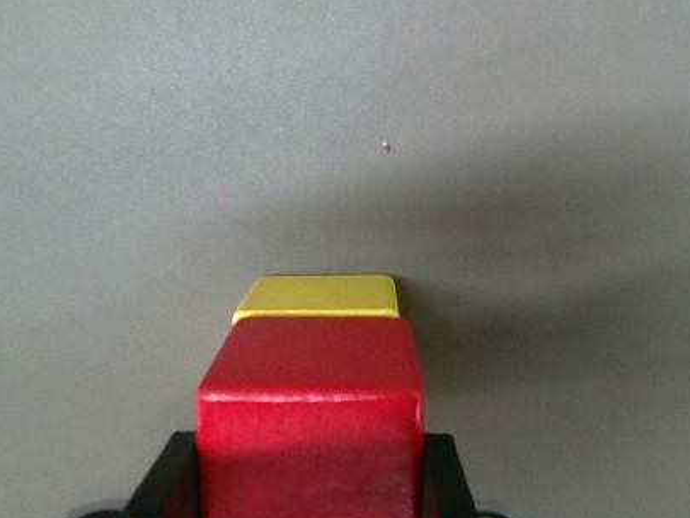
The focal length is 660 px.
<question>Tell me the distance from the viewpoint to the red block located at [310, 450].</question>
<answer>5.7 inches</answer>
<question>i need the depth for the spot at [380, 155]</question>
<answer>8.7 inches</answer>
<question>how far away is the yellow cube located at [316, 297] from the camera in this shot</question>
<answer>8.2 inches</answer>
<question>More than 14 inches between the camera and the spot at [646, 155]? Yes or no?</question>
<answer>no</answer>
<question>How far into the scene is the spot at [345, 138], counting from the camera?</question>
<answer>8.7 inches</answer>
<question>Is the spot at [224, 488] nearer to the camera than the spot at [326, 28], or the other way round?</question>
<answer>the spot at [224, 488]</answer>
<question>What depth would a depth sensor at the camera report for the spot at [75, 471]?</question>
<answer>9.7 inches</answer>
<question>How long would a straight line from the spot at [380, 155] to the spot at [345, 138] be?</question>
<answer>0.5 inches</answer>
